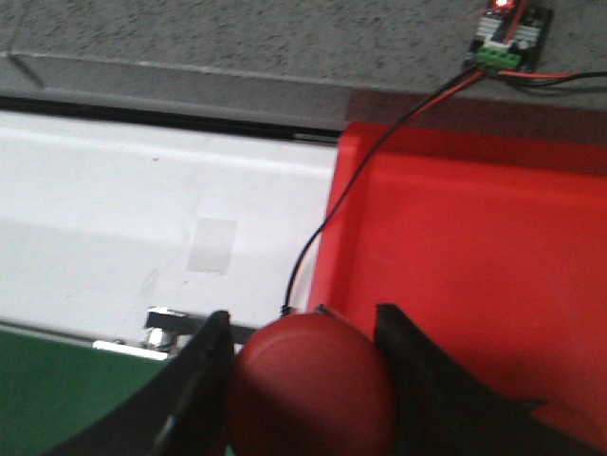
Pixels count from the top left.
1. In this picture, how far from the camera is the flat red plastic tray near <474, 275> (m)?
0.306 m
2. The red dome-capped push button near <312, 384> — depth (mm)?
90 mm
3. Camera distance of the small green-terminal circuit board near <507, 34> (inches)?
9.5 in
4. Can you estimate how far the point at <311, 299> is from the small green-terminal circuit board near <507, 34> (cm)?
18.0 cm
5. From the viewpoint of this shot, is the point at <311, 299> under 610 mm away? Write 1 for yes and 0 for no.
1
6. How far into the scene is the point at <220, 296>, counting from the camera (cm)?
32.6 cm
